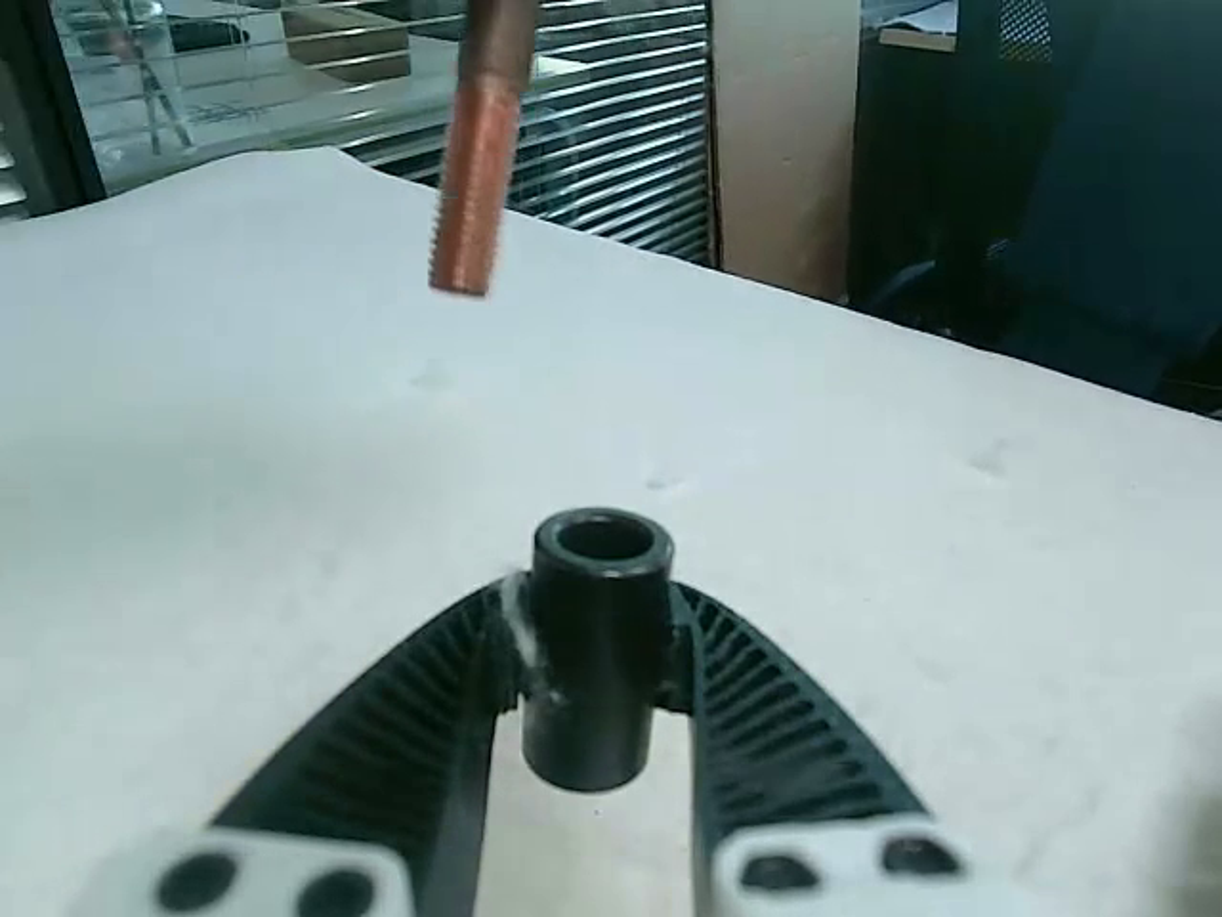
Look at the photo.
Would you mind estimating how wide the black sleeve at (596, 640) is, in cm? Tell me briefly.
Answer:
To fit around the black sleeve at (596, 640), the fingers should spread 2.3 centimetres.
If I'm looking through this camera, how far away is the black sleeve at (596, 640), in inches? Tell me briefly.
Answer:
The z-distance from the camera to the black sleeve at (596, 640) is 4.8 inches.
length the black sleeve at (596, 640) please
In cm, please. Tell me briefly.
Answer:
The span of the black sleeve at (596, 640) along its longest direction is 4.3 centimetres.
